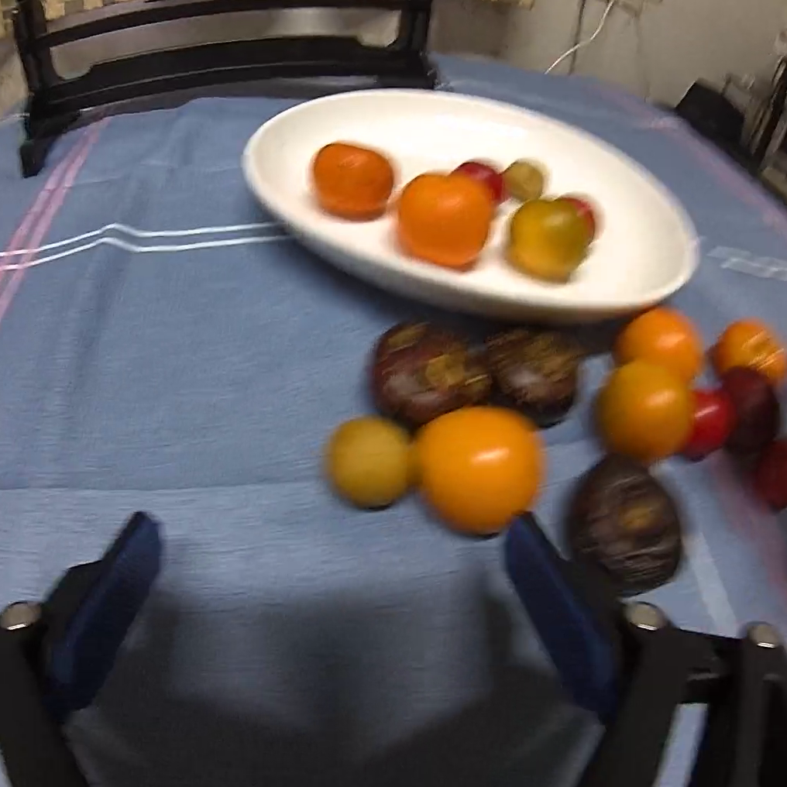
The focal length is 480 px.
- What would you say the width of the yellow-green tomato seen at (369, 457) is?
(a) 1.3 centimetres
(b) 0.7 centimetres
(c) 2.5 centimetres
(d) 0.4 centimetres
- (c)
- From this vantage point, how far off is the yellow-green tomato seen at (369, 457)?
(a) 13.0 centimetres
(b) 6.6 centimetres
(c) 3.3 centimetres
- (a)
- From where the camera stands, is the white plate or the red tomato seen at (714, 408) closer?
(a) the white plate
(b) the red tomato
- (b)
